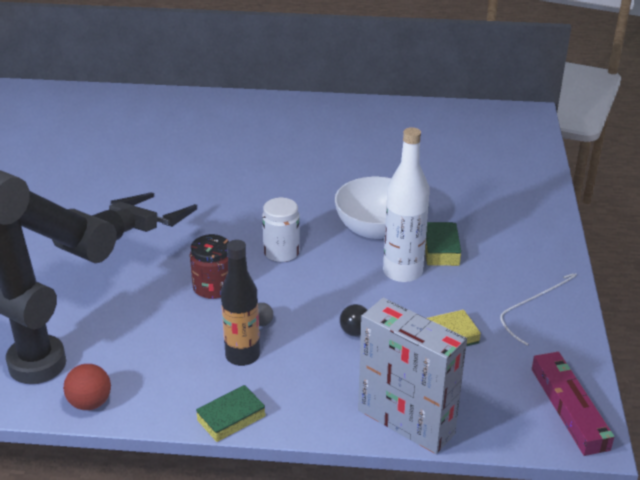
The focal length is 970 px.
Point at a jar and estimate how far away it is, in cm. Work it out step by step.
Location: (281, 229)
Opposite edges: (281, 198), (281, 261)
Size in pixels = 261 − 198 = 63 px
True size ≈ 12.1 cm
Distance = focal length × true size / size in pixels = 970 × 12.1 / 63 = 186.3 cm
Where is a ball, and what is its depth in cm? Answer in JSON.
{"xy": [265, 314], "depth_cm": 169.4}
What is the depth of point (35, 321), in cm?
153.4
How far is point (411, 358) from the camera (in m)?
1.41
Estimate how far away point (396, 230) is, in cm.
176.2
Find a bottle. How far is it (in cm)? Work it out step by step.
Location: (240, 309)
Opposite edges: (221, 303), (257, 302)
Size in pixels = √((257 − 221)² + (303 − 302)²) = 36 px
True size ≈ 5.8 cm
Distance = focal length × true size / size in pixels = 970 × 5.8 / 36 = 156.3 cm
